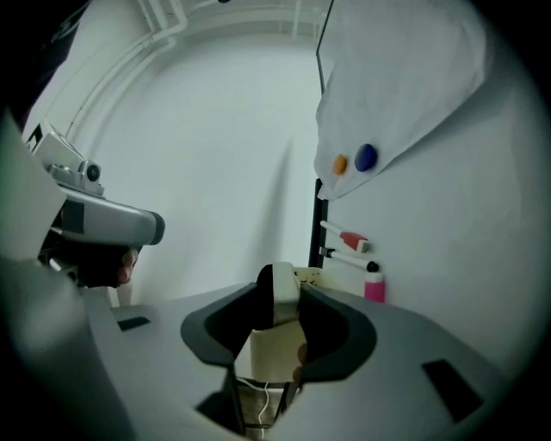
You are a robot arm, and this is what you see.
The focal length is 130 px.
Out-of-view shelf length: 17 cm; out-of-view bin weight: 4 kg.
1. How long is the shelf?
17 cm
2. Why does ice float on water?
Ice is less dense than liquid water, so it floats.
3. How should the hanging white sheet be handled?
Grip it gently by an edge and move slowly so it doesn't tear or crease.
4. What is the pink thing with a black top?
It looks like a small pink bottle or marker with a black cap.
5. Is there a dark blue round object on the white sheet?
Yes, there is.
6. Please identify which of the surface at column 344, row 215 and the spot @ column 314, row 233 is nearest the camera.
surface at column 344, row 215
